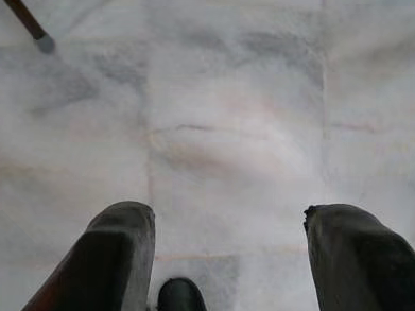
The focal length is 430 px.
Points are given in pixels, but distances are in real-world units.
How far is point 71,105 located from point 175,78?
0.170 metres

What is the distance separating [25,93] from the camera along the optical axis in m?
0.693

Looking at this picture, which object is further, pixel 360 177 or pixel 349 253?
pixel 360 177

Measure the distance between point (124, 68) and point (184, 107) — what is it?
0.378ft

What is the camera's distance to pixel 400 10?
27.49 inches

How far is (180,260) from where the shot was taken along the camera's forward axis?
2.096 ft

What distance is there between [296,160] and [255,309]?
233mm

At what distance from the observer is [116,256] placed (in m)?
0.069

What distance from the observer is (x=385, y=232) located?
0.076 meters

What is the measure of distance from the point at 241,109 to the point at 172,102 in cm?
10.8

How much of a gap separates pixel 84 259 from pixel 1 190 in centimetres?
67.3

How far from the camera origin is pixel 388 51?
687 millimetres

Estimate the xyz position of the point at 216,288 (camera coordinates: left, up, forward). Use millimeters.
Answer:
(-12, -199, 630)

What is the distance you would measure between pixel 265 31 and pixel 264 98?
0.358 feet

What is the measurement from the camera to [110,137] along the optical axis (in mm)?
675

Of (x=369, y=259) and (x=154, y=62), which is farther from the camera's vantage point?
(x=154, y=62)

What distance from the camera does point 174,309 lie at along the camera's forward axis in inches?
23.42

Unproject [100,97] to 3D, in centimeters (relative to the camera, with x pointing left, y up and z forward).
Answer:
(17.0, 9.1, 68.7)

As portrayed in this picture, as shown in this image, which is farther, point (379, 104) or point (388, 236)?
point (379, 104)

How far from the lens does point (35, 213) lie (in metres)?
0.658

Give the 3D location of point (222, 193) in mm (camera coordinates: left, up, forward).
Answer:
(-22, -59, 655)
